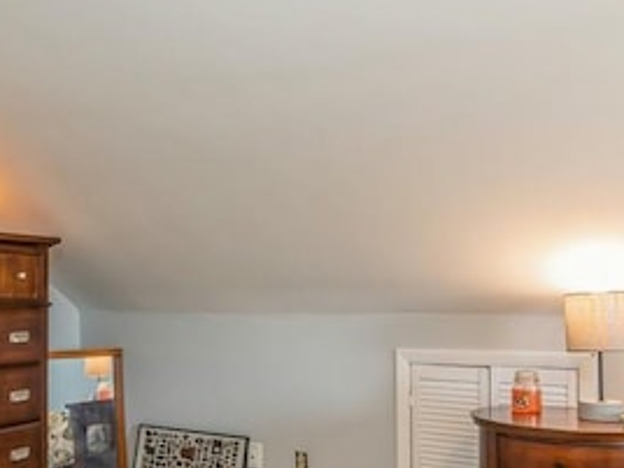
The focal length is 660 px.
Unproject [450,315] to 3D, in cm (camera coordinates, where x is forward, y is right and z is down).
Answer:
(254, 54, 32)

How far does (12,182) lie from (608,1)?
2.28 metres

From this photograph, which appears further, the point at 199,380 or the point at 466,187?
the point at 199,380

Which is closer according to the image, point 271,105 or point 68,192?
point 271,105

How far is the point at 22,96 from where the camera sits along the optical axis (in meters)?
2.32

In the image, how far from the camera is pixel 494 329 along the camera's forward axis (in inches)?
96.9

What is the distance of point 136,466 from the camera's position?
3.13 metres

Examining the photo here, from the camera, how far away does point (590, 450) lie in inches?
69.3

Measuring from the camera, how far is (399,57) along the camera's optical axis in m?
1.77

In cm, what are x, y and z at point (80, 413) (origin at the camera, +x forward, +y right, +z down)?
(311, -110, 86)

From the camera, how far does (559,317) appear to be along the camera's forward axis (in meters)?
2.33

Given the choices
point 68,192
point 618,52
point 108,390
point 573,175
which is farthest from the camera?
point 108,390

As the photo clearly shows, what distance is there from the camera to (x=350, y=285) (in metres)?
2.61

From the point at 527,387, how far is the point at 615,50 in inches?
38.9

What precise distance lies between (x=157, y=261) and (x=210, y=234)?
412 mm

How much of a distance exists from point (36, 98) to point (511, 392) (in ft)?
6.13

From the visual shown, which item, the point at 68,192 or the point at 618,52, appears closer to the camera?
the point at 618,52

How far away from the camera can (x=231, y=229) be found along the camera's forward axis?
256cm

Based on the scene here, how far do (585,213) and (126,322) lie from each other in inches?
90.8

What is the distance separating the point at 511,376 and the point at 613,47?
124cm

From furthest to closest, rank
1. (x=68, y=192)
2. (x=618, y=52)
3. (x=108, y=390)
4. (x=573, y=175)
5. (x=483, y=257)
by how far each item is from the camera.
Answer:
(x=108, y=390) > (x=68, y=192) > (x=483, y=257) > (x=573, y=175) > (x=618, y=52)

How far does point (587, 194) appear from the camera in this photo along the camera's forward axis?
6.39 ft

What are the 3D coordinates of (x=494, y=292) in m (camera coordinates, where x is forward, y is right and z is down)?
(2.37, 0.66, 0.22)
